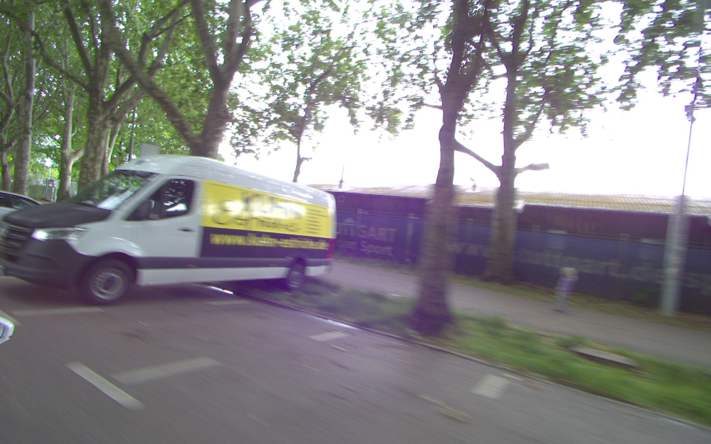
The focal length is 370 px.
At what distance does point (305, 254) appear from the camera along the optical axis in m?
9.34

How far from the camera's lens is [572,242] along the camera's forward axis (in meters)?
12.6

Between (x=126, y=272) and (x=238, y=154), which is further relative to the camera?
(x=238, y=154)

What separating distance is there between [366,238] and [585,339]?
1095cm

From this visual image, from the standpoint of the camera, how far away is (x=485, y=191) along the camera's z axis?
2216 cm

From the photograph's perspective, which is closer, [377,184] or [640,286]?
[640,286]

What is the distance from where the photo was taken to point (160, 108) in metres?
9.61

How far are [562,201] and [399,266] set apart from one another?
9.68m

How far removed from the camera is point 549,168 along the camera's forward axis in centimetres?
1524

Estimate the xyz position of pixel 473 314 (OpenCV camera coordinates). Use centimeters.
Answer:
(248, 170, 781)

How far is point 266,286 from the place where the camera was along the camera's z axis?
928 centimetres

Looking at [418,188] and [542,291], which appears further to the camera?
[418,188]

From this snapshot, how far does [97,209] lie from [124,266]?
897mm

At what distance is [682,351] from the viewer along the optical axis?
7.01 m

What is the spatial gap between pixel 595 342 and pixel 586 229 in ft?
38.4

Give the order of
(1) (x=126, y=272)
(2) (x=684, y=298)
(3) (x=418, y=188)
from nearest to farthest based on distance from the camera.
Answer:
(1) (x=126, y=272) < (2) (x=684, y=298) < (3) (x=418, y=188)

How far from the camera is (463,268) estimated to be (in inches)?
581

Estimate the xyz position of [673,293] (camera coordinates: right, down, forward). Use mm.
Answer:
(8951, 1689, 10344)

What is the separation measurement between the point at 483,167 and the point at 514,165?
1.23m

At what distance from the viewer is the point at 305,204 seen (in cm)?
928

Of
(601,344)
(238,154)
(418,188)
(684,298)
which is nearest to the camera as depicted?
(601,344)

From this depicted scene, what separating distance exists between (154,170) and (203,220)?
3.74ft

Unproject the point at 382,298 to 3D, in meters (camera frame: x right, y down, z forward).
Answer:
(0.61, 1.55, 8.84)
